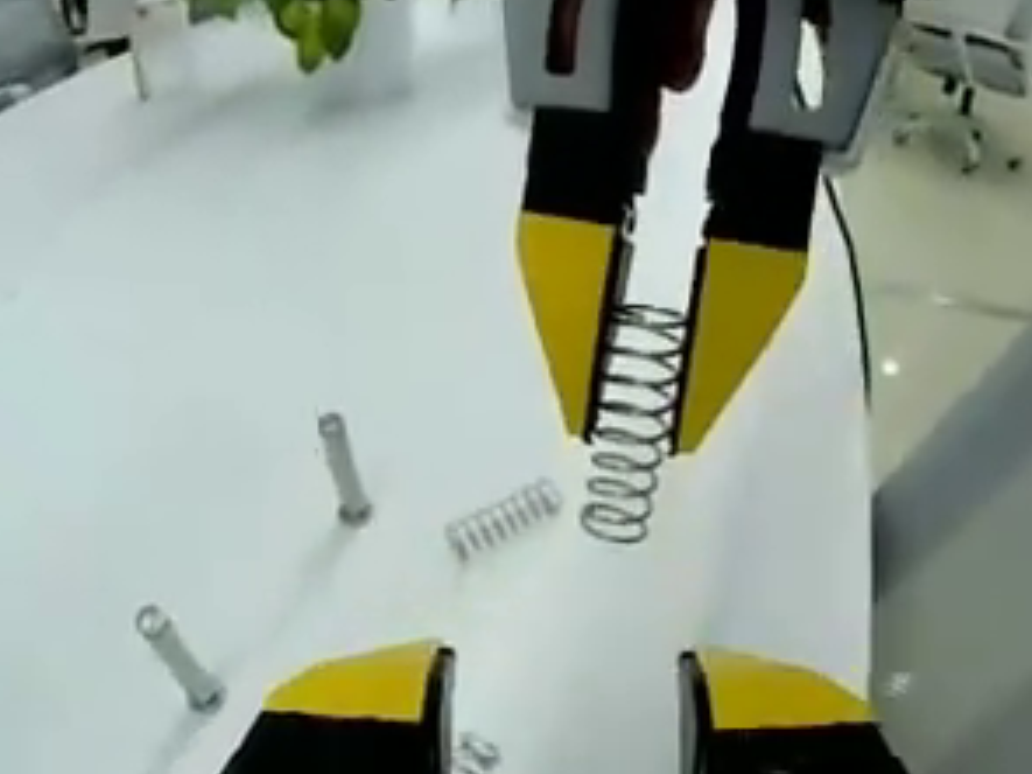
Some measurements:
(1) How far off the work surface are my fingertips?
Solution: 0.142 m
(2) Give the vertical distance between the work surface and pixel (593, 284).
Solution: 0.177 m
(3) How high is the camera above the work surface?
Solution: 0.255 m
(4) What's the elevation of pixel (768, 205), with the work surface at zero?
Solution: 0.194 m
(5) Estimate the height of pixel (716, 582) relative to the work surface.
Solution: 0.000 m
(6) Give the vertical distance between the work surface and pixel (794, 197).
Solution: 0.196 m
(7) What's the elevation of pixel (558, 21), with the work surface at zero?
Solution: 0.223 m
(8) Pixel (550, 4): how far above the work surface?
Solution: 0.226 m
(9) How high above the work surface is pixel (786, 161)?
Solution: 0.202 m
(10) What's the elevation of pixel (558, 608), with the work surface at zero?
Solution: 0.000 m
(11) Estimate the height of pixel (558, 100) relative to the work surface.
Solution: 0.208 m
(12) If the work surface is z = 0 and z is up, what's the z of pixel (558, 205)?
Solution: 0.190 m
